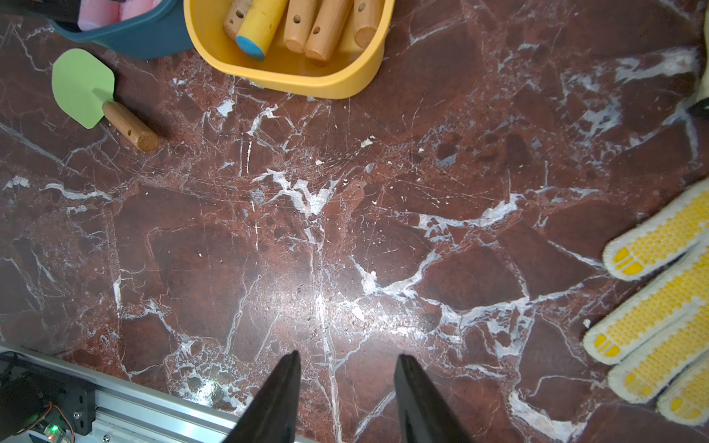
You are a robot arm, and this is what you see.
end effector centering move for the yellow box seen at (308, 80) - 2.9 centimetres to the left, 9.3 centimetres up.
EE-frame delta to the green shovel - 32.3 centimetres to the left, 9.9 centimetres up, 27.7 centimetres forward.
the yellow box camera range - 18.1 centimetres.
